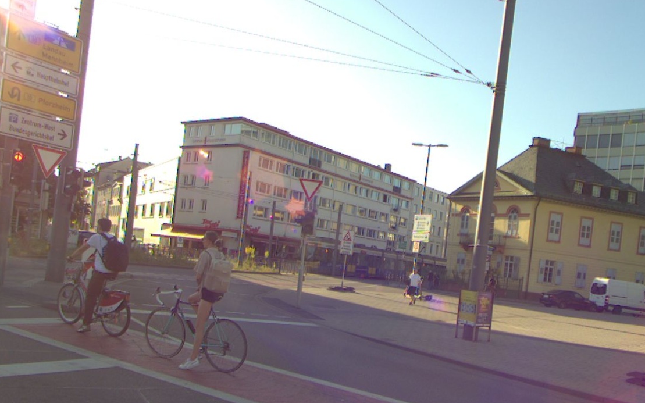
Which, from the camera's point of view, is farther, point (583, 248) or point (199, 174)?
point (199, 174)

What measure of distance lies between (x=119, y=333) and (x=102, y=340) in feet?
1.31

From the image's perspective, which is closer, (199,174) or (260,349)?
(260,349)

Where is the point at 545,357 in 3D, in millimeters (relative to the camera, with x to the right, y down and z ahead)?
(5074, 3407, 12640)

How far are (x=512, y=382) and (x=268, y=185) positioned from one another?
62.0 meters

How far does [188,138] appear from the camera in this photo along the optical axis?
72233mm

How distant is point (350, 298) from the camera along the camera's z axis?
26283mm

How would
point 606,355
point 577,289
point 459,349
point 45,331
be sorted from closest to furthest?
point 45,331 < point 459,349 < point 606,355 < point 577,289

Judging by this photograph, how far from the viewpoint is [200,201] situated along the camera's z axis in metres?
69.4

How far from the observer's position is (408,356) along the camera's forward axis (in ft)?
36.4

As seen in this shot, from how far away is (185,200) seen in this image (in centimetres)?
7151

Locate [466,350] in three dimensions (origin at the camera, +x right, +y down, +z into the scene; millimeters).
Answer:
(3224, 3209, 12466)

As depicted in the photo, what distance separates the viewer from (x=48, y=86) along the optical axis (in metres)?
14.8

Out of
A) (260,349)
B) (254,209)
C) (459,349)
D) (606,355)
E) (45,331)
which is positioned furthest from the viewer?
(254,209)

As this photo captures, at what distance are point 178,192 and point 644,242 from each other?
52.0 m

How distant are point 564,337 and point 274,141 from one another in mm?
55767

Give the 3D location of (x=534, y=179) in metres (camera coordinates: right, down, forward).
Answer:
(19.41, -1.89, 52.39)

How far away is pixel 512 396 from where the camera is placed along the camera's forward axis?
827 centimetres

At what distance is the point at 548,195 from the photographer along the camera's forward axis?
50384mm

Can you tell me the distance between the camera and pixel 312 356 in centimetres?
959

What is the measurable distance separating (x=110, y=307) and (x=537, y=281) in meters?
47.0

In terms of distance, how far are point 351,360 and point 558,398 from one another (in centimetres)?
341

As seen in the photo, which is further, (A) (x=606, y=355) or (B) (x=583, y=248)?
(B) (x=583, y=248)
